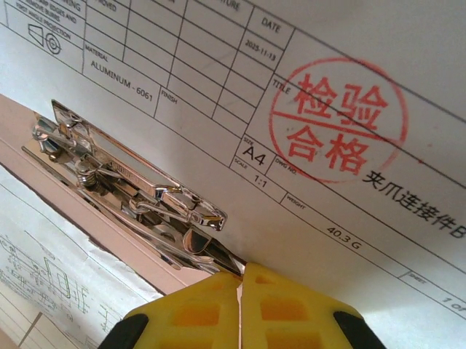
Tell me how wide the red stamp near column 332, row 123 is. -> Just about 26 millimeters.
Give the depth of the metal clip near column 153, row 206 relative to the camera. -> The depth is 104 millimeters.
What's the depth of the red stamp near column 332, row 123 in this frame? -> Somewhere near 57 millimeters.
